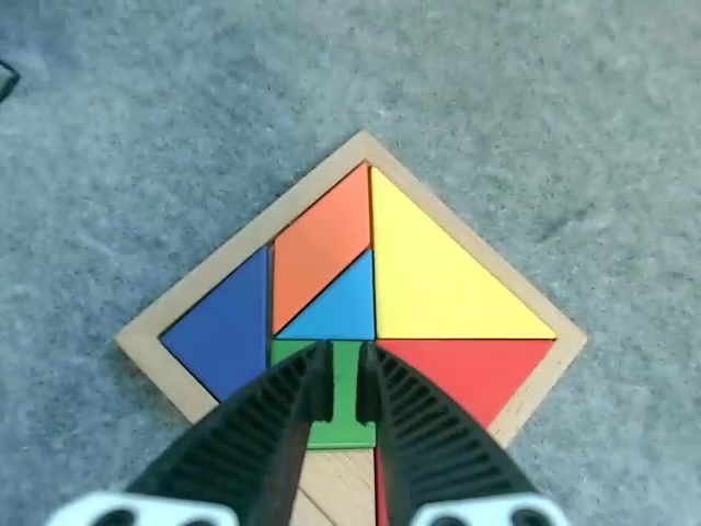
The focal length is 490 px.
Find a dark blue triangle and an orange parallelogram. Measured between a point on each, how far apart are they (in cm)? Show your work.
Dark blue triangle: at (225, 335), depth ≈ 16.7 cm
Orange parallelogram: at (323, 236), depth ≈ 18.4 cm
Difference in the image plane ≈ 4.7 cm
Depth difference = 18.4 - 16.7 = 1.7 cm
Total distance = √(difference in the image plane² + depth difference²) = √(4.7² + 1.7²) = 5.0 cm
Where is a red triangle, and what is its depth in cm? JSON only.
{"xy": [478, 373], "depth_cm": 17.8}
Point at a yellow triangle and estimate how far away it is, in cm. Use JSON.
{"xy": [434, 274], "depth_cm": 18.6}
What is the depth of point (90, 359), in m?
0.17
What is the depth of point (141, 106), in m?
0.20
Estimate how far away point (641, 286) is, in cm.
21.0
